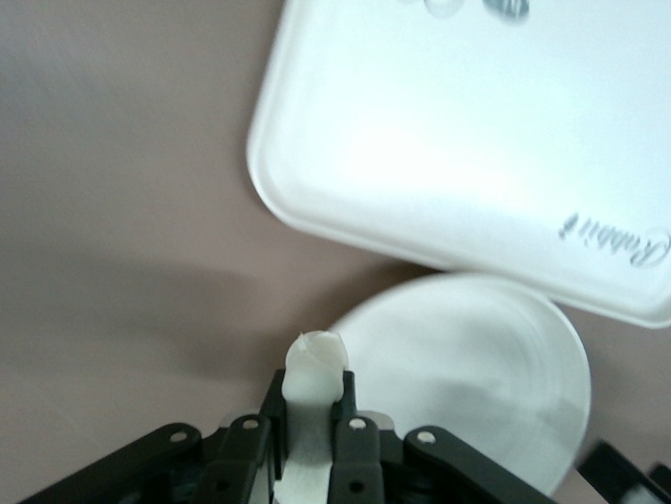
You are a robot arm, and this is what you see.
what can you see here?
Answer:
a white tray with writing on it, a round white dish, and a pale white object between black gripper fingers, all over a brownish-grey surface.
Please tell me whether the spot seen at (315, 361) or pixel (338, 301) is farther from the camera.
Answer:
Pixel (338, 301).
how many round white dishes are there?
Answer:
just one
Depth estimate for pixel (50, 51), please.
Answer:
6.9 in.
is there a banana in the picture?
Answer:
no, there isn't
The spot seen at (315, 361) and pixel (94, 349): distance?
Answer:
5.8 in.
